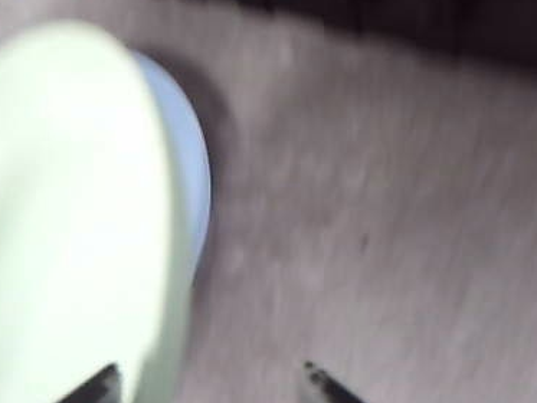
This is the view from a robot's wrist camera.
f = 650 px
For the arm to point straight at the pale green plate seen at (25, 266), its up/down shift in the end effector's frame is 2.2 centimetres down.
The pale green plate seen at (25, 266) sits 13.7 centimetres from the gripper's fingertips.
